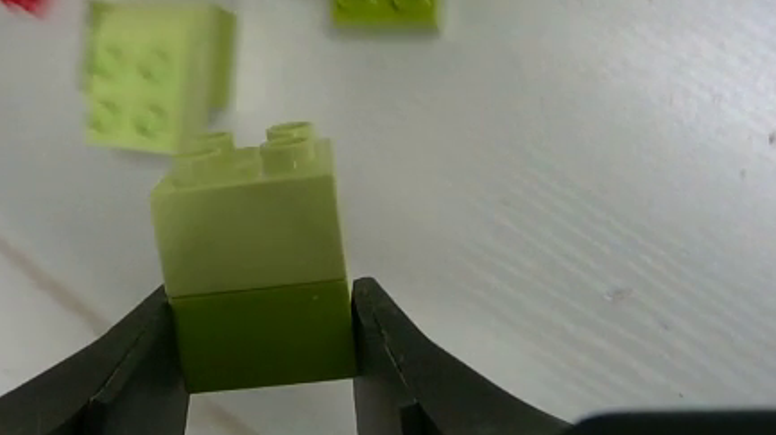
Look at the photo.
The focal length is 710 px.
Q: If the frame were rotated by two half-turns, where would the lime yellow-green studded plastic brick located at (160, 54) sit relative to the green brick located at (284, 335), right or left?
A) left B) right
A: A
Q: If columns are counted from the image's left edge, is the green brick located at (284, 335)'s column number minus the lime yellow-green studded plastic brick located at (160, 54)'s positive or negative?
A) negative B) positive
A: B
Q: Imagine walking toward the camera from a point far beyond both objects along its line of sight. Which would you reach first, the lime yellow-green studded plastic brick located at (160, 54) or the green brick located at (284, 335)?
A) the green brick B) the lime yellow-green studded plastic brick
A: B
